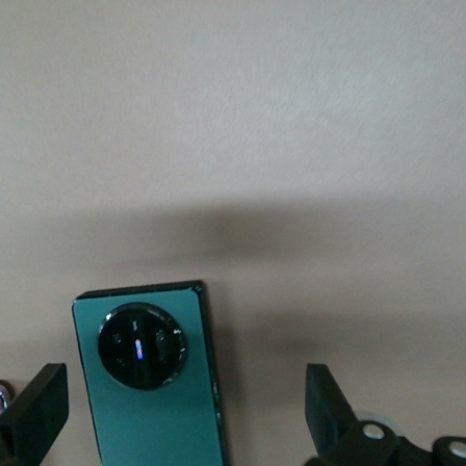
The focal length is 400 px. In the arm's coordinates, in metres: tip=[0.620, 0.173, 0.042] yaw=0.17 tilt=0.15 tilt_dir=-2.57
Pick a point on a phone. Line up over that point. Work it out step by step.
Phone: pixel (143, 336)
Where the gripper would land: (202, 332)
Offset right in the image ≈ -0.031 m
Offset up in the image ≈ -0.002 m
Image right, in the arm's axes = (cos(yaw), sin(yaw)) = (cos(0.17), sin(0.17)) = (0.986, 0.169)
Image up, in the arm's axes = (-sin(yaw), cos(yaw)) = (-0.169, 0.986)
Move = offset right · image right + offset up · image up = -0.031 · (0.986, 0.169) + (-0.002) · (-0.169, 0.986) = (-0.030, -0.007) m
New position = tip + move = (0.620, 0.173) + (-0.030, -0.007) = (0.590, 0.166) m
Distance to move = √((-0.030)² + (-0.007)²) = 0.031 m
Already lined up (within 0.02 m)? 0.031 ≥ 0.02, so no
